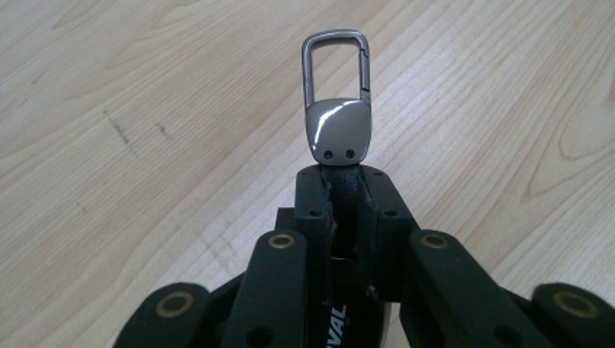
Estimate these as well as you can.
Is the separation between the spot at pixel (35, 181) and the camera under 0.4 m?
yes
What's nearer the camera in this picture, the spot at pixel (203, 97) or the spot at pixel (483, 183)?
the spot at pixel (483, 183)
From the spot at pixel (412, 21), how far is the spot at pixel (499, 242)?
approx. 0.134 m
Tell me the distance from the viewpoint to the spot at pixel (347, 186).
approx. 0.103 m
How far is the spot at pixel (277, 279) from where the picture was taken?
approx. 0.061 m
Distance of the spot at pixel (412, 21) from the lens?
approx. 0.189 m
